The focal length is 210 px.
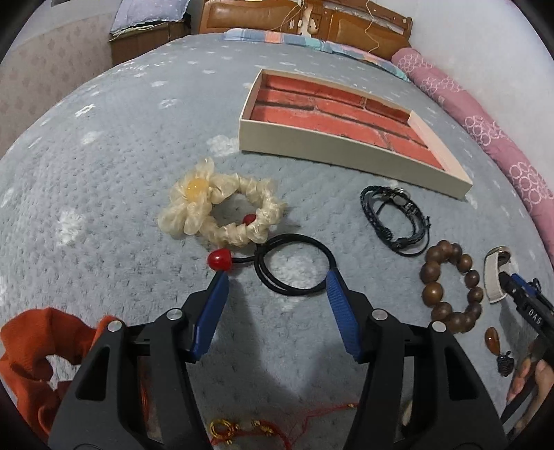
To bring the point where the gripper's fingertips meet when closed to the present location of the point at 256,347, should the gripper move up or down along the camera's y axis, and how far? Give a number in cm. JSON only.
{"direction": "down", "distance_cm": 3.7}

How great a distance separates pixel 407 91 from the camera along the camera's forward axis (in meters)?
0.748

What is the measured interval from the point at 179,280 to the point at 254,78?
425 millimetres

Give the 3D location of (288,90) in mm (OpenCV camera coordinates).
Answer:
(20, -235, 338)

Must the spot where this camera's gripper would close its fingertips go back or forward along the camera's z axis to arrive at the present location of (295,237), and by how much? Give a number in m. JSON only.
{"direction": "forward", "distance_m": 0.019}

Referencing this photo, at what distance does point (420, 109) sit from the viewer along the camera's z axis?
54.7 centimetres

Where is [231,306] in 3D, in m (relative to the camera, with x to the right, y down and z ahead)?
(-0.027, 0.051, 0.118)

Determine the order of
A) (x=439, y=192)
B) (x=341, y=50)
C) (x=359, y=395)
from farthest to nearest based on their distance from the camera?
(x=341, y=50) > (x=439, y=192) > (x=359, y=395)

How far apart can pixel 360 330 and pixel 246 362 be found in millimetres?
68

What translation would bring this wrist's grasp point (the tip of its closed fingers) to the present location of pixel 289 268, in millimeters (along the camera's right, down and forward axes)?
(9, -3, 9)

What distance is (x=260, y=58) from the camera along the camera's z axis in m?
0.554

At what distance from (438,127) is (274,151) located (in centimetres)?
58.6

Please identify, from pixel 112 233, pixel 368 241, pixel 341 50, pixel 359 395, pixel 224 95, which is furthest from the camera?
pixel 341 50

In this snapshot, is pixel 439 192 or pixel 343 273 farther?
pixel 439 192

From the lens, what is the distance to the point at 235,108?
0.875ft

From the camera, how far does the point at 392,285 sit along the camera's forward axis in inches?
5.54

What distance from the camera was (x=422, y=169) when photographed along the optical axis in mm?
205

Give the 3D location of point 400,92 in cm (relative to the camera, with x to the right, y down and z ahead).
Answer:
(51.1, -52.9, 65.9)

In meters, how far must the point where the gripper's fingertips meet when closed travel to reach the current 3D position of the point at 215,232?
0.048

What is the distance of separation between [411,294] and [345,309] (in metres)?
0.095

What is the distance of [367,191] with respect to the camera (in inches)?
7.09

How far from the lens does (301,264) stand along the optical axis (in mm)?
142

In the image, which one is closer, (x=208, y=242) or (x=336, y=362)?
(x=336, y=362)

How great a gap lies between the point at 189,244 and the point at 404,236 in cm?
18.0

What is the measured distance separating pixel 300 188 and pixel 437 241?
6.09 inches

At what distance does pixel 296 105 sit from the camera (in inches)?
11.67

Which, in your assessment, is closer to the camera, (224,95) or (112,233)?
(112,233)
